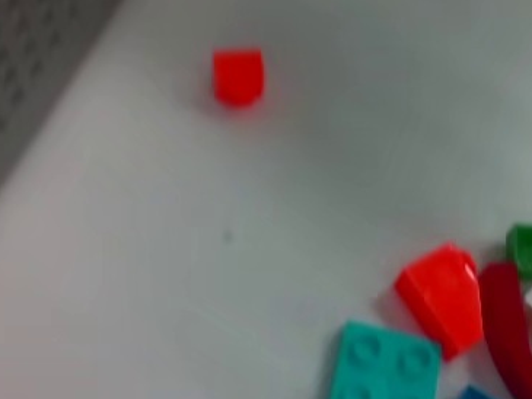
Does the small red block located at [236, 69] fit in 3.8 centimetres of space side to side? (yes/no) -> Yes
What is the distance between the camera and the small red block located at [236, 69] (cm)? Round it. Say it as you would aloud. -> Twenty-eight centimetres
